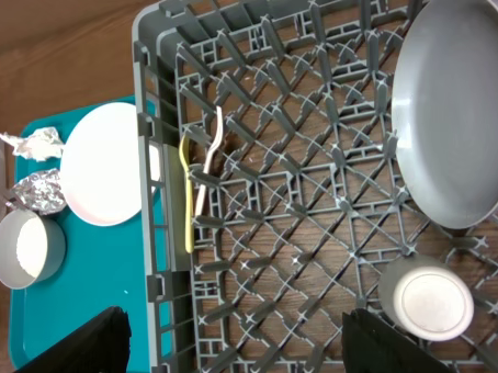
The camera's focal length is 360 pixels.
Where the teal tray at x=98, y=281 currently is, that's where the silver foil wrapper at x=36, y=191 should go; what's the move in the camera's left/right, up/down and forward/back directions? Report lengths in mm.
right by 109, down by 135, back by 30
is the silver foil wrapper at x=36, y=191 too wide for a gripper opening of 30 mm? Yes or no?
Yes.
